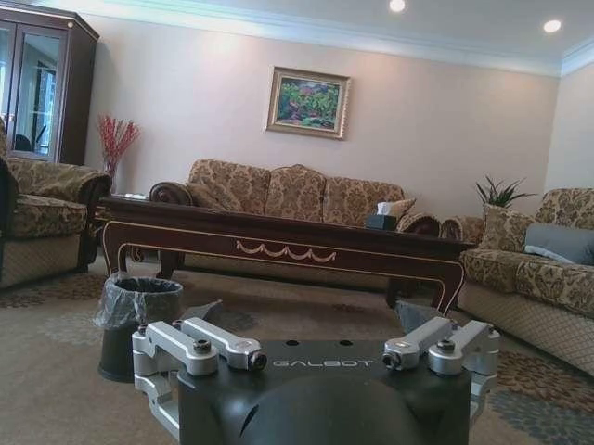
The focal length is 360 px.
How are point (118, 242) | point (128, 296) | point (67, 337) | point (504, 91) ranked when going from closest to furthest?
point (128, 296)
point (67, 337)
point (118, 242)
point (504, 91)

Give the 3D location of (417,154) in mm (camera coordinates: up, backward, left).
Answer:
(733, -3755, -1288)

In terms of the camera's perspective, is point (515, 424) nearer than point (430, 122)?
Yes

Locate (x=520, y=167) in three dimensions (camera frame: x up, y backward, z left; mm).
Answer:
(608, -3786, -2389)

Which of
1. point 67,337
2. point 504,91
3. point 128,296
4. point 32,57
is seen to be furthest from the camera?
point 504,91

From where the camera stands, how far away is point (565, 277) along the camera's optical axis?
154.0cm

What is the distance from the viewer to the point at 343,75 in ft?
12.21

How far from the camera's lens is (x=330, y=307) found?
2230 millimetres

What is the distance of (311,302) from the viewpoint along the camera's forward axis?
2282 mm

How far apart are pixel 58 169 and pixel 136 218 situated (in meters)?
1.01

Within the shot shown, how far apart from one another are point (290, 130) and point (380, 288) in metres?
1.86

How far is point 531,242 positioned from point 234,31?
327.5cm

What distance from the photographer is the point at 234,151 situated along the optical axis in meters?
3.71

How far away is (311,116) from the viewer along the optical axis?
371.8 centimetres

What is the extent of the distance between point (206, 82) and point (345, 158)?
5.293 ft

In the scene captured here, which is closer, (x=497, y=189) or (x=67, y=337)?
(x=67, y=337)

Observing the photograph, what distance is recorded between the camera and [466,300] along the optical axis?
2378mm

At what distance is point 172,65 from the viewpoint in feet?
12.04

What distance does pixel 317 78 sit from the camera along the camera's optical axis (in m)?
3.70

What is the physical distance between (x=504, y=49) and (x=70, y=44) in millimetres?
4234

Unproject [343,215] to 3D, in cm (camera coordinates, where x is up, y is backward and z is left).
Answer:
(8.9, -338.9, -47.5)

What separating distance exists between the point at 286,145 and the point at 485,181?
2.12 m

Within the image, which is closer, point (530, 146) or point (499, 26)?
point (499, 26)
